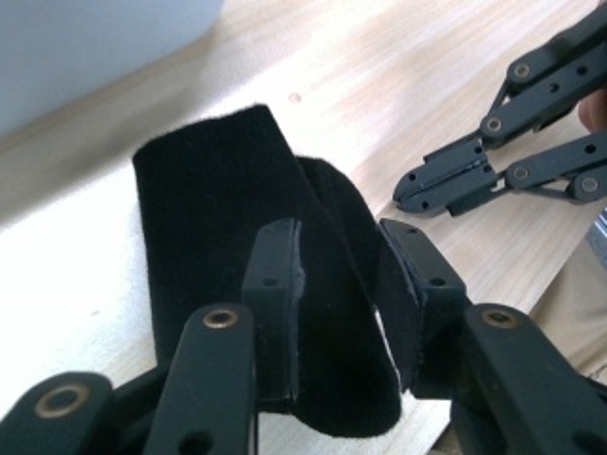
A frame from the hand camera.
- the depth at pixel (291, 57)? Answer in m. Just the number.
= 0.197
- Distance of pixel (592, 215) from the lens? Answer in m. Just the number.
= 0.242
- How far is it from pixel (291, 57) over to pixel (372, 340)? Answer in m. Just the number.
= 0.151
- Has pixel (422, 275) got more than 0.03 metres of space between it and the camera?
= Yes.
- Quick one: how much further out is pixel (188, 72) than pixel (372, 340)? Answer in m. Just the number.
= 0.084
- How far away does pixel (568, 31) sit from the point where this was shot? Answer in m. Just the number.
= 0.165
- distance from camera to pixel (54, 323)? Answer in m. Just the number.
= 0.138
